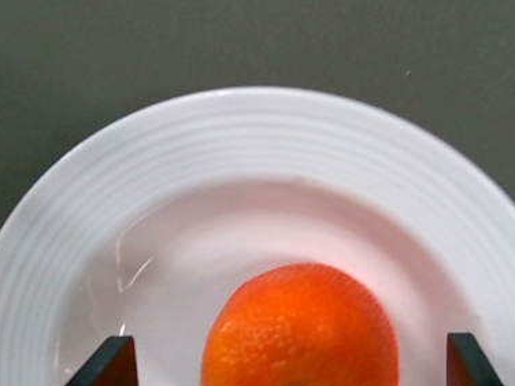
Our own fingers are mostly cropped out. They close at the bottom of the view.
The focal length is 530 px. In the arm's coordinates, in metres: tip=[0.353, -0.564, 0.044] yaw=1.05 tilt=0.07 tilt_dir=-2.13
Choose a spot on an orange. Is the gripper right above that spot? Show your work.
Orange: at (300, 360)
Going straight down, the gripper lands at: (294, 369)
Gap right in the image ≈ 0.002 m
Gap up in the image ≈ 0.006 m
Image right, in the arm's axes = (cos(yaw), sin(yaw)) = (cos(1.05), sin(1.05)) = (0.498, 0.867)
Image up, in the arm's axes = (-sin(yaw), cos(yaw)) = (-0.867, 0.498)
Move = gap right × image right + gap up × image up = 0.002 × (0.498, 0.867) + 0.006 × (-0.867, 0.498) = (-0.004, 0.005) m
New position = tip + move = (0.353, -0.564) + (-0.004, 0.005) = (0.349, -0.559) m
Distance to move = √((-0.004)² + 0.005²) = 0.006 m
Lined up (within 0.02 m)? 0.006 < 0.02, so yes
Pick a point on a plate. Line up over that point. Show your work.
Plate: at (203, 190)
Going straight down, the gripper lands at: (294, 369)
Gap right in the image ≈ -0.037 m
Gap up in the image ≈ 0.052 m
Image right, in the arm's axes = (cos(yaw), sin(yaw)) = (cos(1.05), sin(1.05)) = (0.498, 0.867)
Image up, in the arm's axes = (-sin(yaw), cos(yaw)) = (-0.867, 0.498)
Move = gap right × image right + gap up × image up = -0.037 × (0.498, 0.867) + 0.052 × (-0.867, 0.498) = (-0.064, -0.006) m
New position = tip + move = (0.353, -0.564) + (-0.064, -0.006) = (0.289, -0.570) m
Distance to move = √((-0.064)² + (-0.006)²) = 0.064 m
Lined up before moving (within 0.02 m)? 0.064 ≥ 0.02, so no
